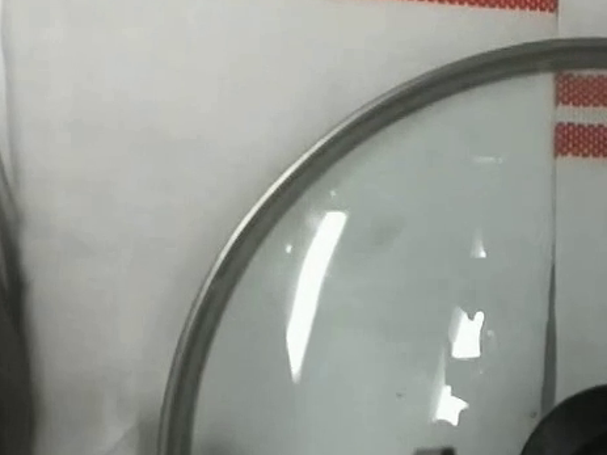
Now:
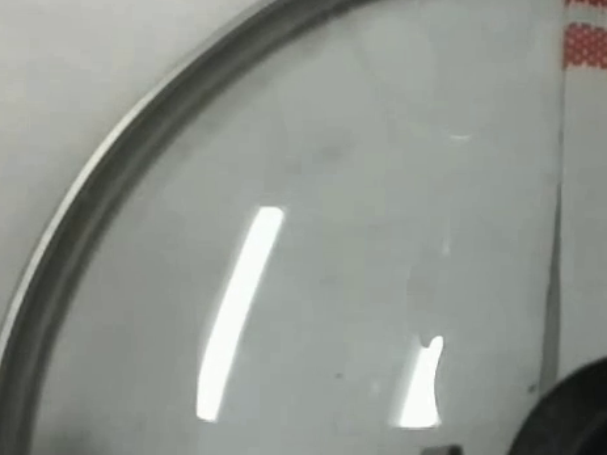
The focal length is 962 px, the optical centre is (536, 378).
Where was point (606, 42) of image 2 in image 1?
[586, 136]
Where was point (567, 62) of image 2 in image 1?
[556, 153]
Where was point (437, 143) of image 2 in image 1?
[462, 222]
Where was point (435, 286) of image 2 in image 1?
[465, 328]
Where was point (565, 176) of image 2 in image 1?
[557, 241]
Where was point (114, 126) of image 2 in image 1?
[231, 225]
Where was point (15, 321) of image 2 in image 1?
[177, 371]
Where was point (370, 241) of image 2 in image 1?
[417, 298]
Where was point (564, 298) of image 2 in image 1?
[559, 331]
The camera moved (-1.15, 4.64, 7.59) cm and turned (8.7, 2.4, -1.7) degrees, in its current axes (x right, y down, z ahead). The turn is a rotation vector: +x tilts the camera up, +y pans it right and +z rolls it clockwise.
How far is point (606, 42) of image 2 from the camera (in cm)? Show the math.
In image 1: (586, 136)
Lens distortion: small
Without the rotation = (586, 136) rotated by (-8.7, -2.4, 1.7) degrees = (550, 288)
Parallax in y = 288 - 42 = 246 px
Pixels from centre = 288 - 378 = -90 px
Depth = (focal length * move down - pixels from centre * move ahead) / parallax = (962 * 4.64 - (-90) * 7.59) / 246 = (4463.68 - (-683.1)) / 246 = 5146.78 / 246 = 20.9 cm
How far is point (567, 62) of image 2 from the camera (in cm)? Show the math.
In image 1: (556, 153)
Lens distortion: small
Without the rotation = (556, 153) rotated by (-8.7, -2.4, 1.7) degrees = (520, 303)
Parallax in y = 303 - 62 = 241 px
Pixels from centre = 303 - 378 = -75 px
Depth = (focal length * move down - pixels from centre * move ahead) / parallax = (962 * 4.64 - (-75) * 7.59) / 241 = (4463.68 - (-569.25)) / 241 = 5032.93 / 241 = 20.9 cm
